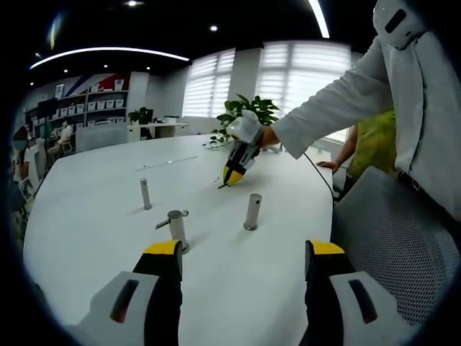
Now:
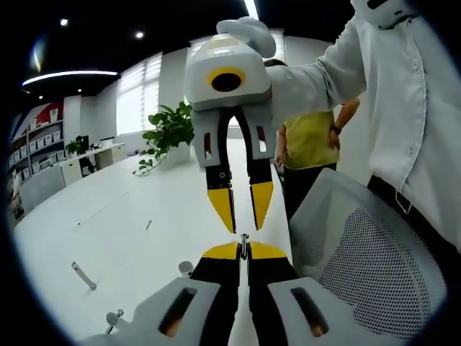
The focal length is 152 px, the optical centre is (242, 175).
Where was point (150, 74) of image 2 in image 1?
[223, 67]
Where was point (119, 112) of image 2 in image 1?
[187, 96]
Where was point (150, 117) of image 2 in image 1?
[226, 102]
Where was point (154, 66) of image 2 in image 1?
[227, 60]
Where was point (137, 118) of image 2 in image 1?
[204, 105]
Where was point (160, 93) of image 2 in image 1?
[231, 86]
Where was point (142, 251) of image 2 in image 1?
[209, 194]
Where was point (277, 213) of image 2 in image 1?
[326, 199]
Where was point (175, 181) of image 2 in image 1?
hidden
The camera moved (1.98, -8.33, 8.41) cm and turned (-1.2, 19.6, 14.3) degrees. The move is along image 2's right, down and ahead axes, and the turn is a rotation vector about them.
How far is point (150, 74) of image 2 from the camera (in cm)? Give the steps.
Match in image 1: (223, 67)
Lens distortion: too large to triangulate
Estimated depth ≈ 232.4 cm
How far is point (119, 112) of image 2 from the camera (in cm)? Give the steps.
Match in image 1: (187, 96)
Lens distortion: too large to triangulate
Estimated depth ≈ 273.3 cm
